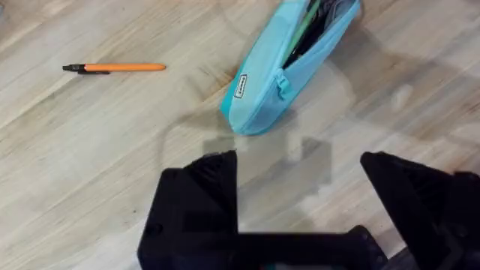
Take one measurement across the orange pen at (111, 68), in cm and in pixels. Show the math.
Actual size: about 14.8 cm
Edges: (63, 69), (165, 68)
Size in pixels = sqrt((165 - 63)^2 + (69 - 68)^2) = 102 px
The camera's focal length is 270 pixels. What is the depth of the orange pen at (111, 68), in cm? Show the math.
Depth = focal length * actual size / size in pixels = 270 * 14.8 / 102 = 39.2 cm
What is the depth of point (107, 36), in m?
0.401
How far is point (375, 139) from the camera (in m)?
0.414
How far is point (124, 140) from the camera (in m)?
0.403
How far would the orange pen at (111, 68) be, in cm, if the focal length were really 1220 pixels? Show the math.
Depth = focal length * actual size / size in pixels = 1220 * 14.8 / 102 = 177.0 cm
